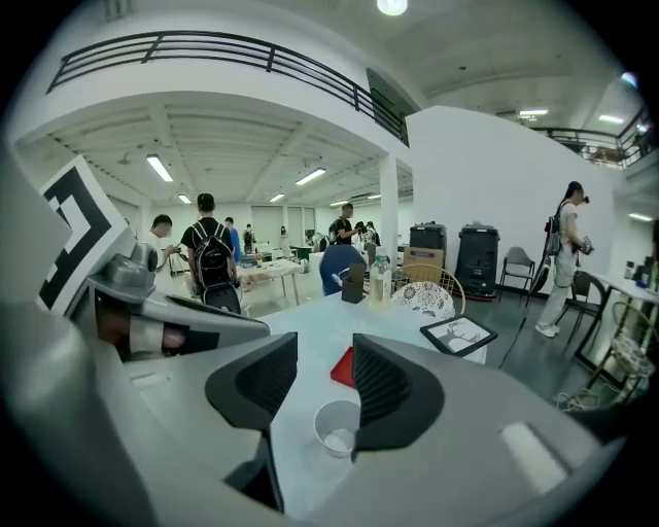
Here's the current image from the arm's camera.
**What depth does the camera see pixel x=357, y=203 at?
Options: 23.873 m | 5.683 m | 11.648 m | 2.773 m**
5.683 m

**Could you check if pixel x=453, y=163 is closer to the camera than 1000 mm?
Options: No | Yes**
No

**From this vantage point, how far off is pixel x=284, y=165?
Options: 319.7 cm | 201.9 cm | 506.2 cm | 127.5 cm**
319.7 cm

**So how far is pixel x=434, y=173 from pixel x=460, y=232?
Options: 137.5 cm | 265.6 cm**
137.5 cm

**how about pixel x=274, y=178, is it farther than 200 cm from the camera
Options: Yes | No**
Yes

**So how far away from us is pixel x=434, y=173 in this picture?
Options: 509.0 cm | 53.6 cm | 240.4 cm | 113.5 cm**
240.4 cm

